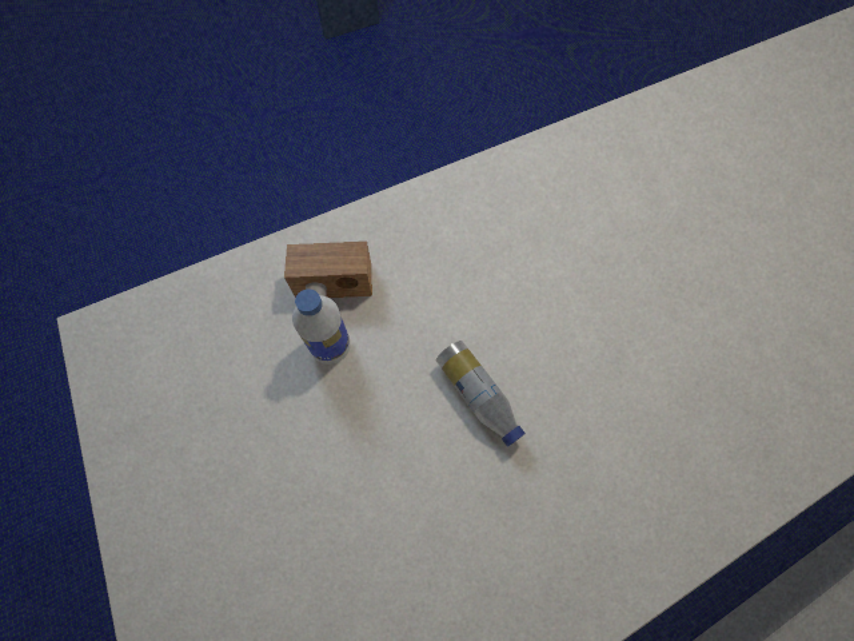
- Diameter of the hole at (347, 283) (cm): 3.4
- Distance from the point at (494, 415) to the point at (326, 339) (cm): 23.9
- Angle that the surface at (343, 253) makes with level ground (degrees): 0
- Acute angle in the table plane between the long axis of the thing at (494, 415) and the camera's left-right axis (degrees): 56
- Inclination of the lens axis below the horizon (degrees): 65
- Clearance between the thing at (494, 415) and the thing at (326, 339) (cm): 13.0
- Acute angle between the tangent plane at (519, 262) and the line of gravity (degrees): 90
